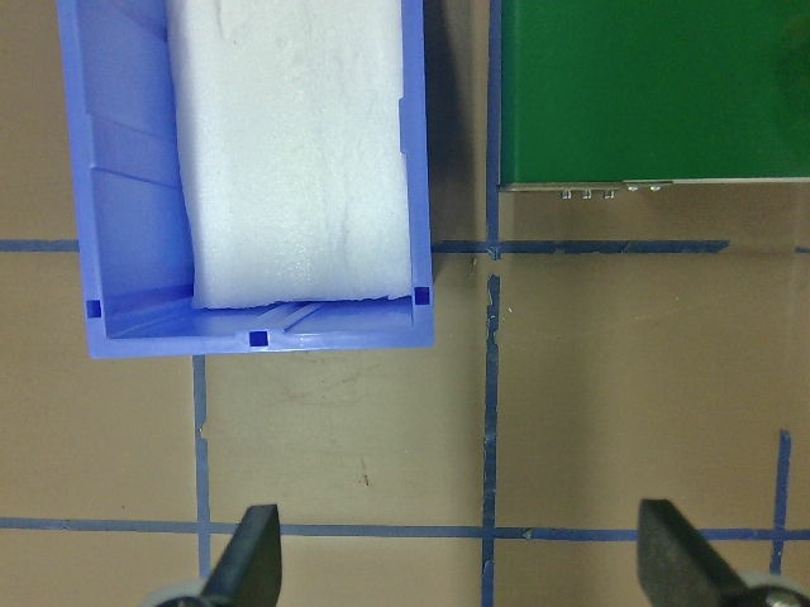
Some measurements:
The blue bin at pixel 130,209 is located 30 centimeters from the end effector's fingertips.
